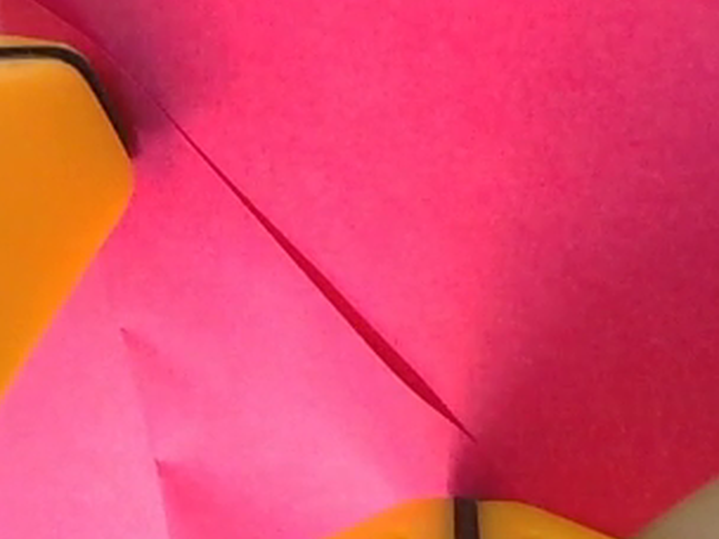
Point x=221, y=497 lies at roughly 126 mm from the camera.
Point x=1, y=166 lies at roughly 83 mm from the camera.
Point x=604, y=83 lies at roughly 62 mm from the camera.
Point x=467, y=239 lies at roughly 77 mm from the camera.
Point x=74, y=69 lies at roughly 96 mm from the camera.
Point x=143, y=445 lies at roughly 135 mm from the camera.
